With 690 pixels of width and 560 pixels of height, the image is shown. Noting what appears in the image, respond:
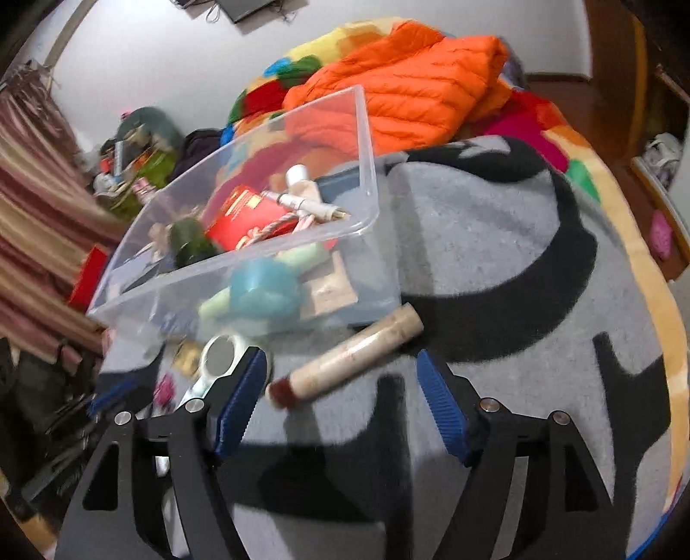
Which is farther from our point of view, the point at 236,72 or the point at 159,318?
the point at 236,72

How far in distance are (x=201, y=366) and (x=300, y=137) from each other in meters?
0.19

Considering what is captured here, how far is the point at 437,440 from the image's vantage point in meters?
0.09

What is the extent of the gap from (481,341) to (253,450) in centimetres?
13.0

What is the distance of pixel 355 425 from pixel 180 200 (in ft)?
0.93

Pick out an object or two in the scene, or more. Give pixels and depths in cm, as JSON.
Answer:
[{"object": "tan tube", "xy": [349, 356], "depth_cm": 11.8}]

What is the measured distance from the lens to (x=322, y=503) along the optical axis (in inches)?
3.65

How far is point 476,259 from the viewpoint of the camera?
0.13m

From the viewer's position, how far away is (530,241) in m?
0.12

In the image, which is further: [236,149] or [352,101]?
[236,149]

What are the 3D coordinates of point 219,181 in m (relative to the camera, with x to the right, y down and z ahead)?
(-0.118, -0.104, 0.229)

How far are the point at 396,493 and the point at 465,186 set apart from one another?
0.17 m

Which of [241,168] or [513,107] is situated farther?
[513,107]

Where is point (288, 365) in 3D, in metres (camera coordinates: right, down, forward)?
(-0.029, 0.044, 0.142)

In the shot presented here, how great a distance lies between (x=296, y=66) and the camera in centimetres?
58.5

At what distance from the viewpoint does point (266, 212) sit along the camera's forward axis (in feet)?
0.63

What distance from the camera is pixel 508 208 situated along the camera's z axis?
131 millimetres

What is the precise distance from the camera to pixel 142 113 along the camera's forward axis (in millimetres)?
1109
